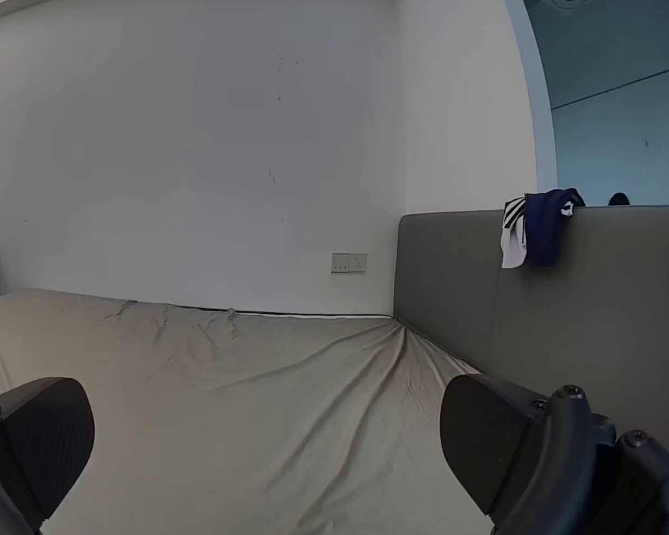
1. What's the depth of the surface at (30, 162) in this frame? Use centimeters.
About 100.7 cm from the camera.
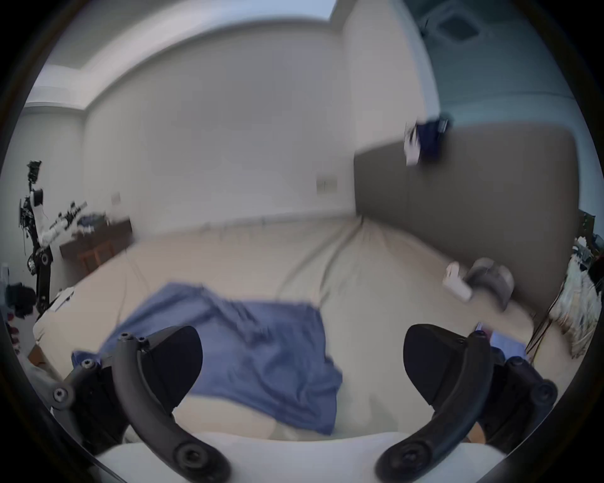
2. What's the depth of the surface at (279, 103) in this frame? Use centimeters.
About 116.6 cm from the camera.
